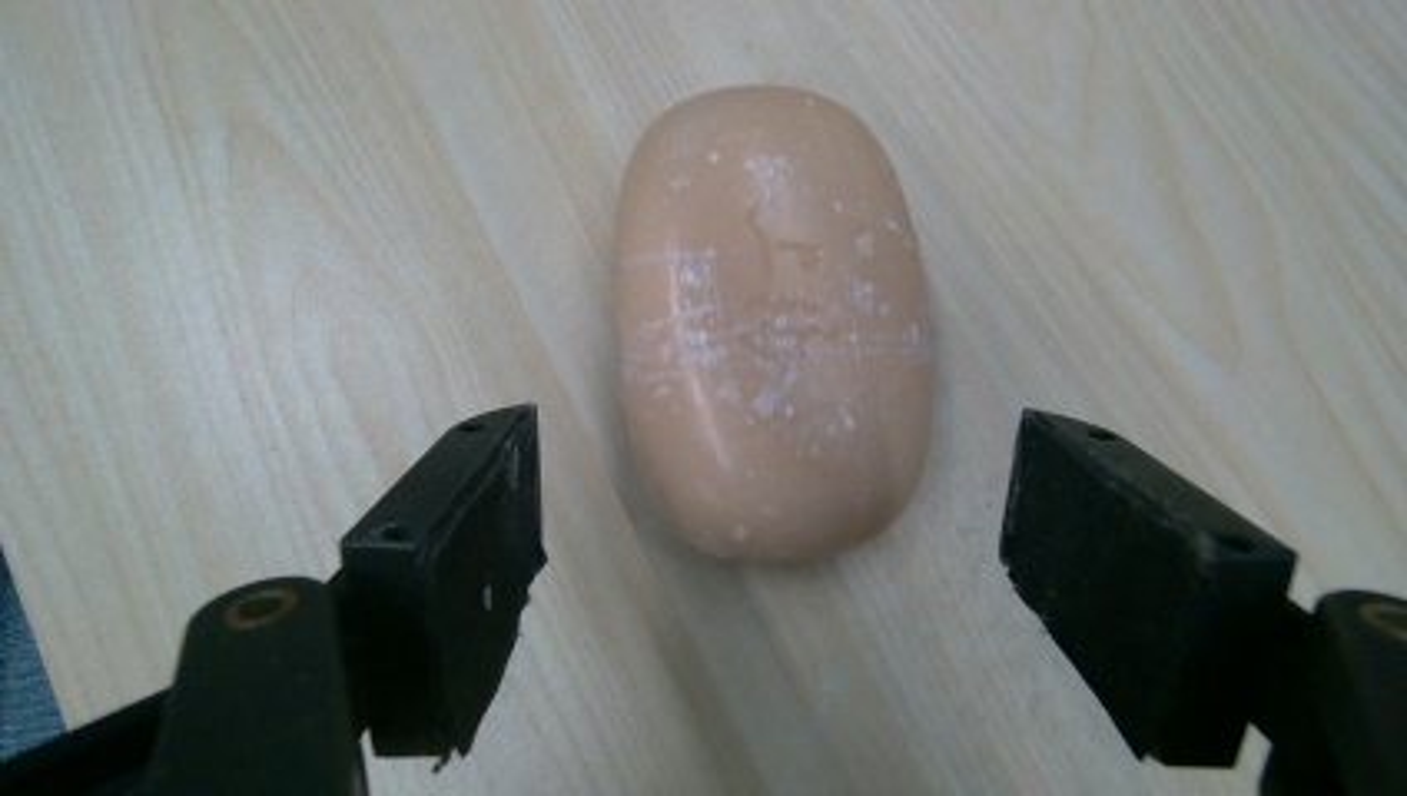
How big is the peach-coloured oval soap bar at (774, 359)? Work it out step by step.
True span ≈ 8.9 cm
Edges: (774, 87), (774, 558)
Apparent span = 558 − 87 = 471 px
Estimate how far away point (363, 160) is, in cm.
15.3
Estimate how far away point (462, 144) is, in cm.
15.5
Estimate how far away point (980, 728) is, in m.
0.140
